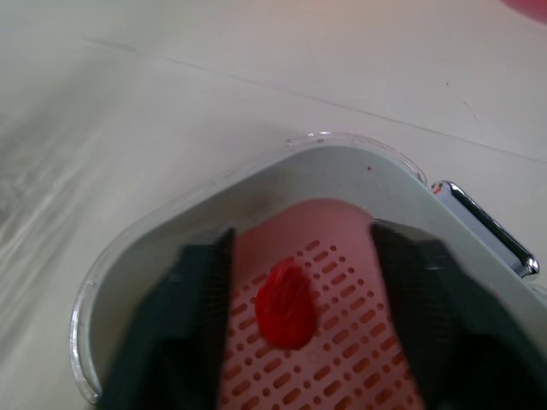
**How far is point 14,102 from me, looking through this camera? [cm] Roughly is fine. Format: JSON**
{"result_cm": 26}

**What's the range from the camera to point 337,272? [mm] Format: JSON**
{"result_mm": 166}

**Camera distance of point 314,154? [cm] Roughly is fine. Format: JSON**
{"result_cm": 14}

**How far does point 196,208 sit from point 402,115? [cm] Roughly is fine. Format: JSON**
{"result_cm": 19}

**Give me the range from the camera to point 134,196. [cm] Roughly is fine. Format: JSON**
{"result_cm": 22}

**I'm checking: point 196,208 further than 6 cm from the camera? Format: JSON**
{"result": true}

